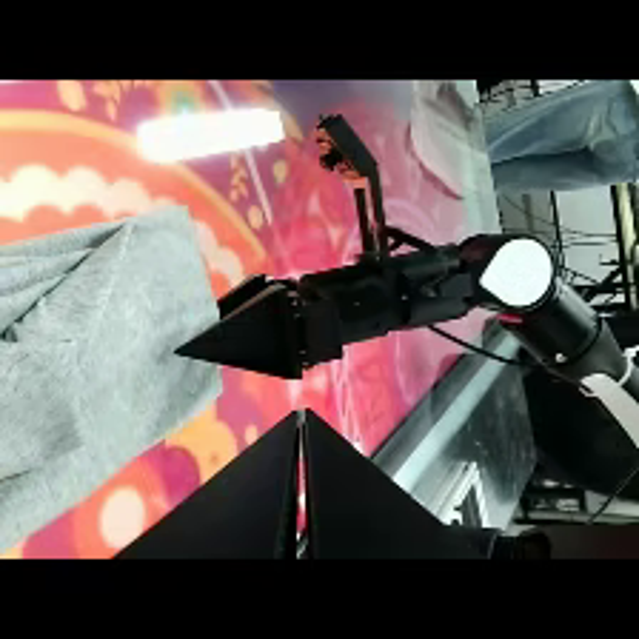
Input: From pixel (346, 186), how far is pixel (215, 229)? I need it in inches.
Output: ~9.3 inches
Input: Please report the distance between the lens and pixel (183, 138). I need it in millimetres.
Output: Approximately 536 millimetres.
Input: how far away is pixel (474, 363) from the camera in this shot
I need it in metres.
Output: Approximately 1.076 metres.
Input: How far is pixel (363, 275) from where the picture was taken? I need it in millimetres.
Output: Roughly 458 millimetres from the viewpoint.
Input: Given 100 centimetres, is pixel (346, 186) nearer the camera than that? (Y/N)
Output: Y
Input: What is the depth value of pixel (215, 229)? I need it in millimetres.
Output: 558 millimetres.
